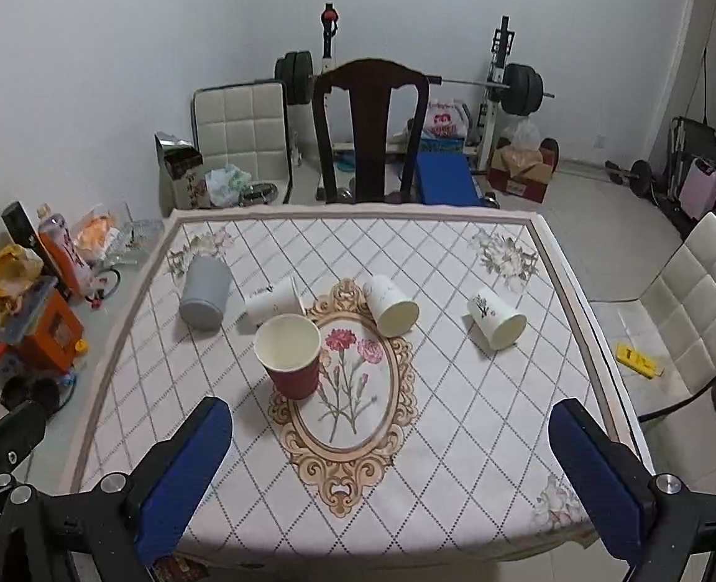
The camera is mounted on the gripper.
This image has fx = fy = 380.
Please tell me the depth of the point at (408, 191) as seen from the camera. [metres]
1.5
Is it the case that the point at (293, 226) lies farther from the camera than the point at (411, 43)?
no
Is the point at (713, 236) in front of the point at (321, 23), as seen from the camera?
yes
